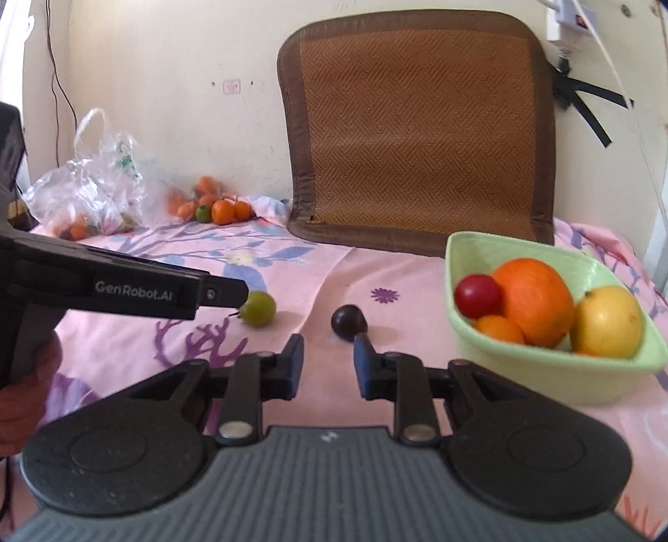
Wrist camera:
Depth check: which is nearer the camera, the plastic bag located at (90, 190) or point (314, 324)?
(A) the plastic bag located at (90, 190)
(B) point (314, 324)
B

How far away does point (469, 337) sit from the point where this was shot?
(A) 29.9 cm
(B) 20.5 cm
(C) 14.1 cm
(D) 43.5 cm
C

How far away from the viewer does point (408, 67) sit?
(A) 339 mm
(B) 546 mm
A

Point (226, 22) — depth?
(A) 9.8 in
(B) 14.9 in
B

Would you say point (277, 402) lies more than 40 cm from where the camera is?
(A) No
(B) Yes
A

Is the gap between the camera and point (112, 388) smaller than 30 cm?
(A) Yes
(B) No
A

